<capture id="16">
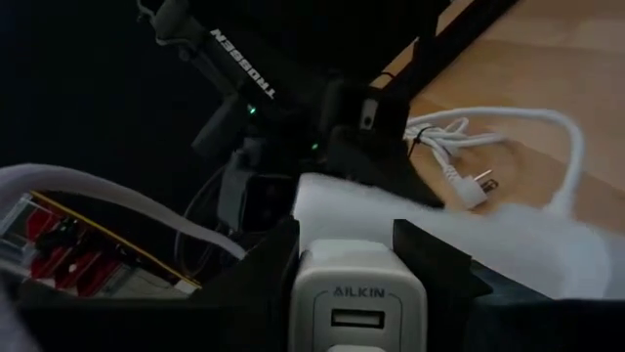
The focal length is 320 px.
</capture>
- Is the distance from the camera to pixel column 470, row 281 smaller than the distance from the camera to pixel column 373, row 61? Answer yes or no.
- Yes
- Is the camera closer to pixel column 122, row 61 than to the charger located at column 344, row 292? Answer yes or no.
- No
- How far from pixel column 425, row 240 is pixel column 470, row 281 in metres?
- Approximately 0.02 metres
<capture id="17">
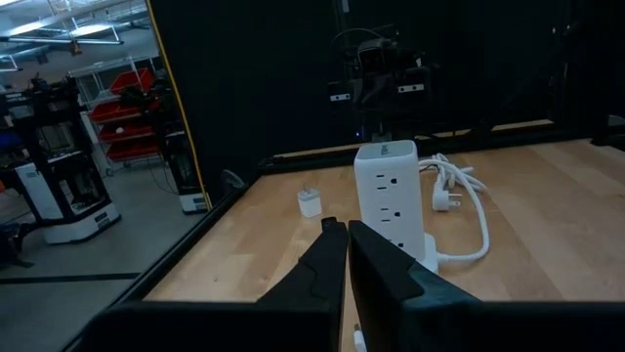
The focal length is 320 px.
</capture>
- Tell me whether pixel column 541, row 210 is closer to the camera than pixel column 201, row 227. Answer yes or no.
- Yes
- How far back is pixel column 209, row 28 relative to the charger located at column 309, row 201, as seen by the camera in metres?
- Approximately 0.81 metres
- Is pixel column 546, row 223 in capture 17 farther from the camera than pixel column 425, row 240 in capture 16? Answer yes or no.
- Yes
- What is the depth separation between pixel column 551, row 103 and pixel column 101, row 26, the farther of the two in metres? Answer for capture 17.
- Approximately 3.45 metres
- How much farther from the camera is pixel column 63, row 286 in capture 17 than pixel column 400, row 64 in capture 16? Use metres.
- 1.55 metres
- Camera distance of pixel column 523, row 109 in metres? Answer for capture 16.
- Approximately 0.37 metres
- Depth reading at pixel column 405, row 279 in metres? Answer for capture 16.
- Approximately 0.07 metres
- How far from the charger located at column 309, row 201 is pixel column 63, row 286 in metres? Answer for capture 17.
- Approximately 2.49 metres
